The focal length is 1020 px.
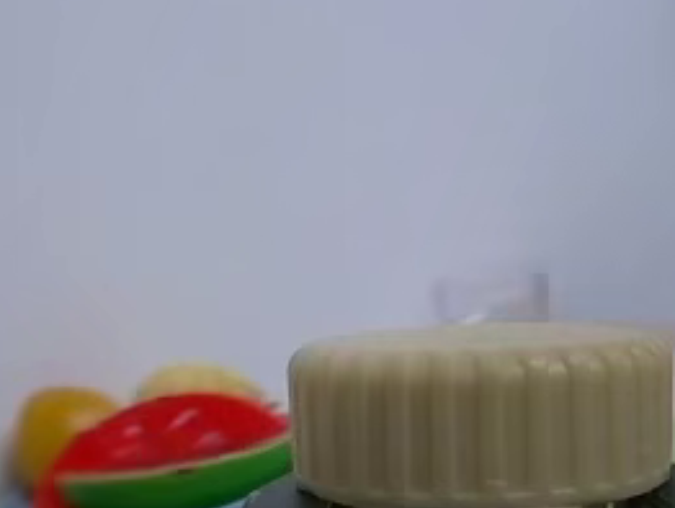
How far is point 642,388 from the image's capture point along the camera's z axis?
78 millimetres

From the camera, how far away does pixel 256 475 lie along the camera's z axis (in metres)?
0.53

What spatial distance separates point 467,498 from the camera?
74mm

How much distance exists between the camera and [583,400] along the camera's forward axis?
75 mm

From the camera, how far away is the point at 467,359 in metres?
0.07

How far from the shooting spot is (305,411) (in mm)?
82

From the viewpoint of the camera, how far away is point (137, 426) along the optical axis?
57.9 cm

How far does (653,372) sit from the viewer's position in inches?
3.14

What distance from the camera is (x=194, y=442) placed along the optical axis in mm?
564
